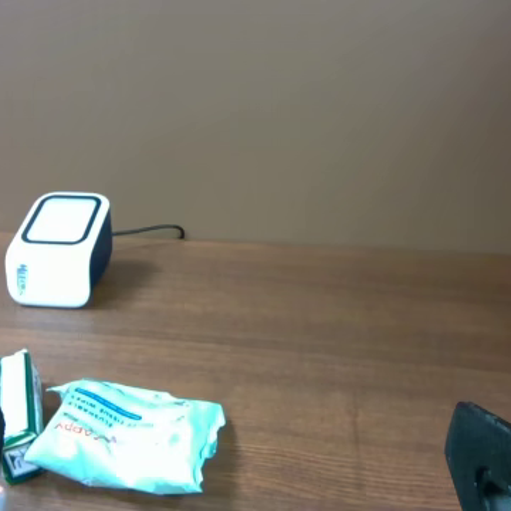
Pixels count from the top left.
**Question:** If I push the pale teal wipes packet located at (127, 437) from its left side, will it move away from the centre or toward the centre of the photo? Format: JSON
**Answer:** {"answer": "toward the centre"}

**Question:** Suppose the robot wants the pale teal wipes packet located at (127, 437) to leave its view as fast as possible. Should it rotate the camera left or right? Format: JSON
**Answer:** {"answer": "right"}

